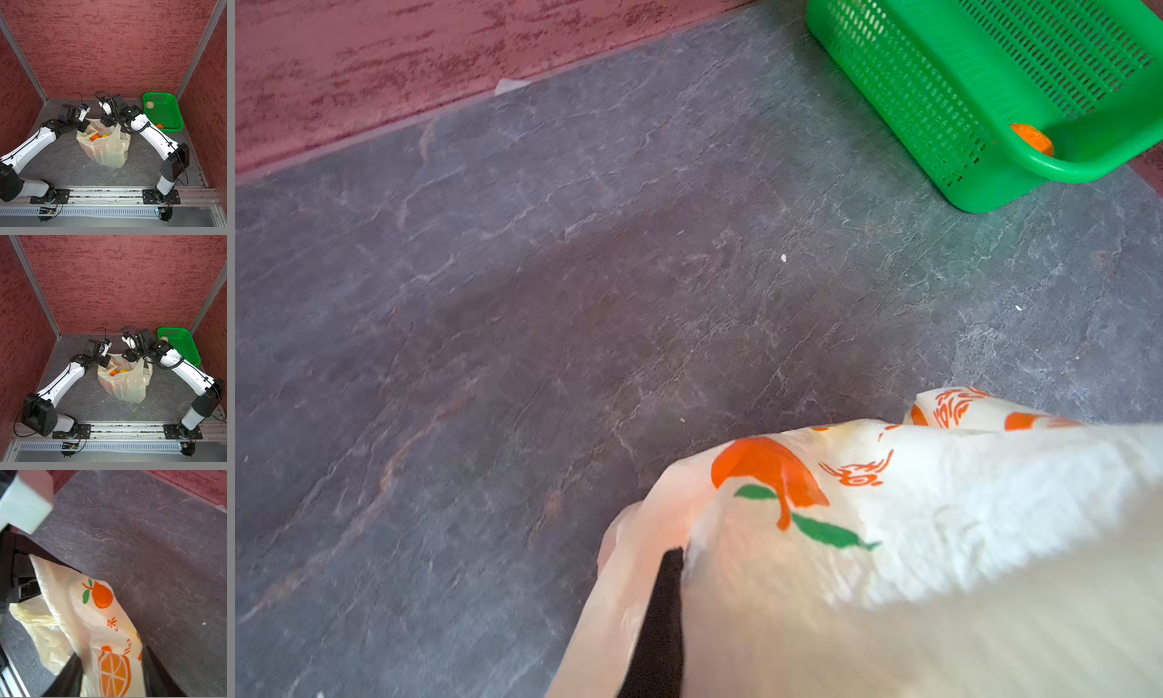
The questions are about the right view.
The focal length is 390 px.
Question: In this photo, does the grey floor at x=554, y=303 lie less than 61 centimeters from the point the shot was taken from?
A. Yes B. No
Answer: A. Yes

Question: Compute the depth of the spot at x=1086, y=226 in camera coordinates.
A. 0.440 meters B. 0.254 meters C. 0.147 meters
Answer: A. 0.440 meters

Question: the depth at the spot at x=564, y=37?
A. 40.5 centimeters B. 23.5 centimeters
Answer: A. 40.5 centimeters

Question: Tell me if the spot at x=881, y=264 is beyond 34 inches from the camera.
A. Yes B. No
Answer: B. No

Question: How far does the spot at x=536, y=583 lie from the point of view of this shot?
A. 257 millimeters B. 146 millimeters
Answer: A. 257 millimeters

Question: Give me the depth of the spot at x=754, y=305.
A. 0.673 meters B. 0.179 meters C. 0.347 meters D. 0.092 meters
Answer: C. 0.347 meters

